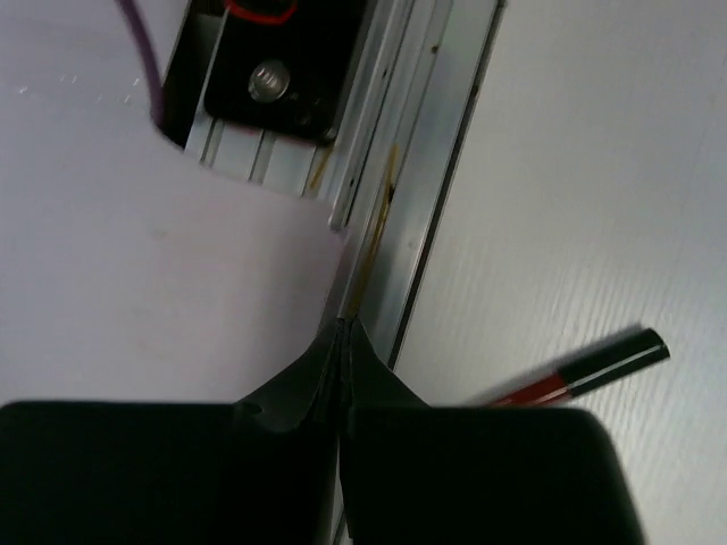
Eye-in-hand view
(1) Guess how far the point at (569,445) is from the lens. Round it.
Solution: 0.03 m.
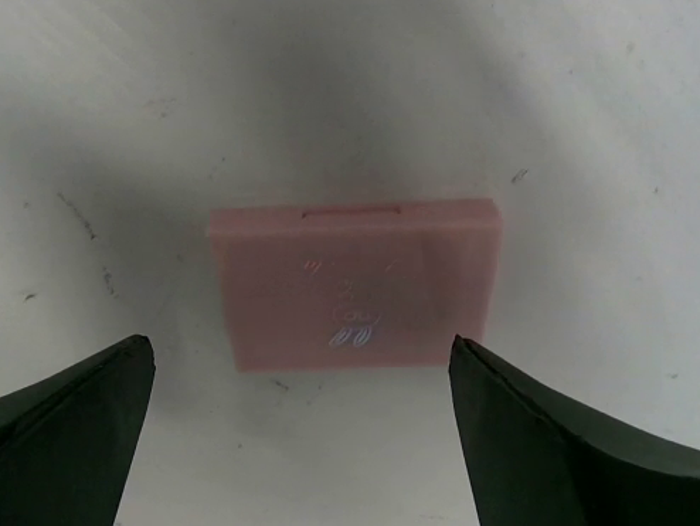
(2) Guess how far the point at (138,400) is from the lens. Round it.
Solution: 0.13 m.
